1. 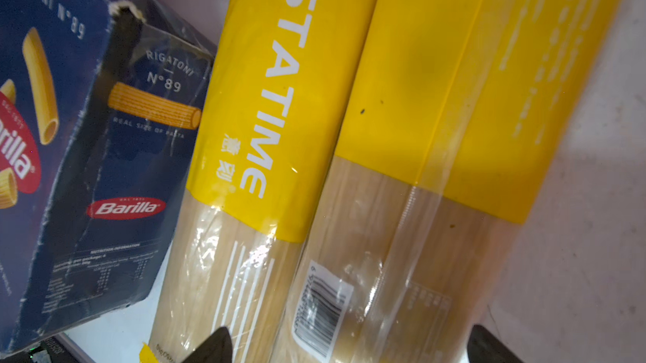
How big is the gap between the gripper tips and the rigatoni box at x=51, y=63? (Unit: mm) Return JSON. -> {"answer_mm": 182}
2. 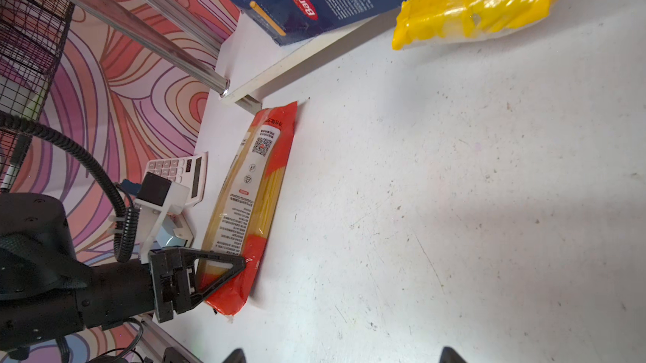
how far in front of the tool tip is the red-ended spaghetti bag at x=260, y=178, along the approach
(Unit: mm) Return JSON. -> {"answer_mm": 281}
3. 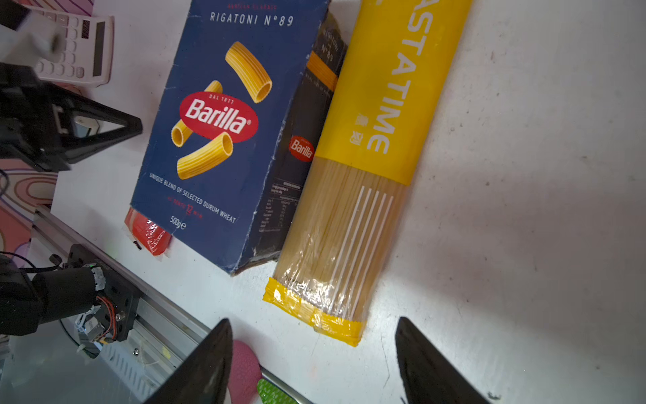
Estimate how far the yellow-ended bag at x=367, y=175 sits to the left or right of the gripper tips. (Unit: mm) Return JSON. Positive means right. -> {"right_mm": 46}
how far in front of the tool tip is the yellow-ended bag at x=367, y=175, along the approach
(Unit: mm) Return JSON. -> {"answer_mm": 101}
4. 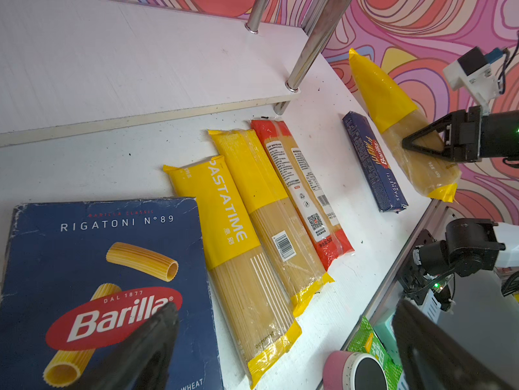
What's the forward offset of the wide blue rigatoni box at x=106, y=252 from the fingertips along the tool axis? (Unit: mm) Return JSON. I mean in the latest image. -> {"answer_mm": 91}
